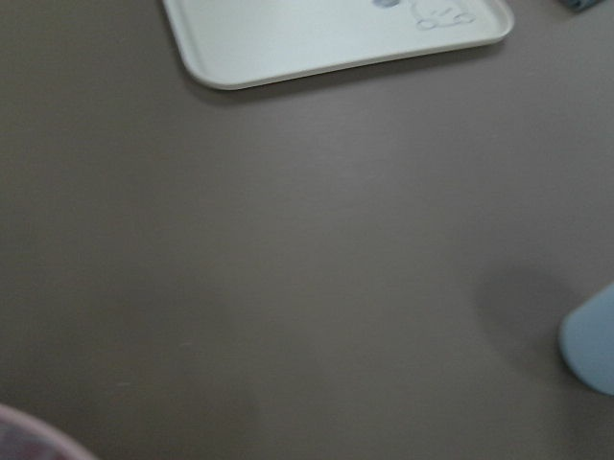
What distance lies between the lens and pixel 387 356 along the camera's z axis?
284mm

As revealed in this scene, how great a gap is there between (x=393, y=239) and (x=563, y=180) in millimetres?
155

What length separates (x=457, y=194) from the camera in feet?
1.119

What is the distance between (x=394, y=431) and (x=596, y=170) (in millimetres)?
270

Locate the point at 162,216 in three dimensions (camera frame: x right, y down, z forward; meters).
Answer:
(-0.100, -0.011, 0.309)

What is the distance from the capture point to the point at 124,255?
295 mm

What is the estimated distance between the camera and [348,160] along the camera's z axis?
34.4 centimetres

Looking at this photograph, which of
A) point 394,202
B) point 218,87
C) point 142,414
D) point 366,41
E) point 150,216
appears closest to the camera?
point 142,414

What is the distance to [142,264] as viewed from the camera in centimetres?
29.4

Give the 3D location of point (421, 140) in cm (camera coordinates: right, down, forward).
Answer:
(9.2, -7.4, 35.9)

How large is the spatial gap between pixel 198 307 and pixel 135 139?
5.49 inches

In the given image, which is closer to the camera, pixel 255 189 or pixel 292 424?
pixel 292 424

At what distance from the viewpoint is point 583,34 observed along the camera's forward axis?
17.13 inches

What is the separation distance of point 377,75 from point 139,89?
197mm

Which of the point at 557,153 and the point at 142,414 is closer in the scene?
the point at 142,414

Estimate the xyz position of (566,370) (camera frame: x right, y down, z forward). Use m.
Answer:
(0.169, 0.090, 0.291)

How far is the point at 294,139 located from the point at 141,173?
0.116 meters

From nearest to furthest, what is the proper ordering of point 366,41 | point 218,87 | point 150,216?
point 150,216 → point 218,87 → point 366,41

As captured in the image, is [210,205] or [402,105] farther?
[402,105]

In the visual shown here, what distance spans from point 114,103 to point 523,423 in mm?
364

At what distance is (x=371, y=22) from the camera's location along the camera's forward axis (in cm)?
40.9

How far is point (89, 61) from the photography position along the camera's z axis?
1.179ft

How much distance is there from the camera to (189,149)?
1.096 ft
